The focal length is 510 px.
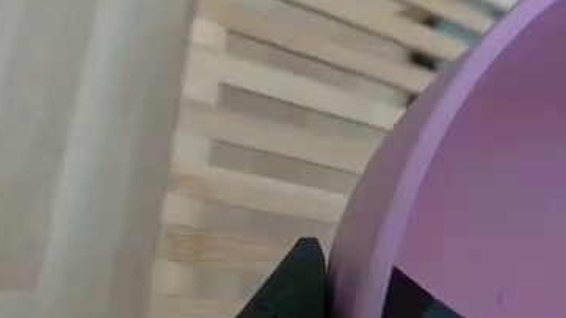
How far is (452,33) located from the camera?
0.303 m

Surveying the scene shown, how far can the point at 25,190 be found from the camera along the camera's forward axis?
12.84 inches

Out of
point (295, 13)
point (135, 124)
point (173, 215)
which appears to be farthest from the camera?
point (135, 124)

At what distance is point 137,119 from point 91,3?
0.308ft

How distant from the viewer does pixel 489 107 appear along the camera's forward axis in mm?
114

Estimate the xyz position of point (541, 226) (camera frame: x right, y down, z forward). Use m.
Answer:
(0.067, 0.018, 0.132)

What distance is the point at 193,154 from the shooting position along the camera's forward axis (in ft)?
0.683

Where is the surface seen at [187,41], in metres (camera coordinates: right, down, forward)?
(-0.042, -0.051, 0.220)

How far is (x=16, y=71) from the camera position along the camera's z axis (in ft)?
1.116

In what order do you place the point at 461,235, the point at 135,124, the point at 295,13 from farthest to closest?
the point at 135,124 > the point at 295,13 > the point at 461,235

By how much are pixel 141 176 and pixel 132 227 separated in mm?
38

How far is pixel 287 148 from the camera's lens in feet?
0.752

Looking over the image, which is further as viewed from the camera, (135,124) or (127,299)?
(135,124)

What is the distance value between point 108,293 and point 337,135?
199mm

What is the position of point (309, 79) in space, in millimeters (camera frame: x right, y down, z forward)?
(13, -38, 244)

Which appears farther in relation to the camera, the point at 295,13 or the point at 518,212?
the point at 295,13

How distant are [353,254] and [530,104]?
65mm

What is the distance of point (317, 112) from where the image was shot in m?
0.244

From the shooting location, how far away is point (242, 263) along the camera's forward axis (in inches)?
8.15

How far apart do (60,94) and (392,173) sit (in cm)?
32.6

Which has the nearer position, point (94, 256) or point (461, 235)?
point (461, 235)

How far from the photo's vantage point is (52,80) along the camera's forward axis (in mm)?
350

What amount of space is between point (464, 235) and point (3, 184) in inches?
11.81
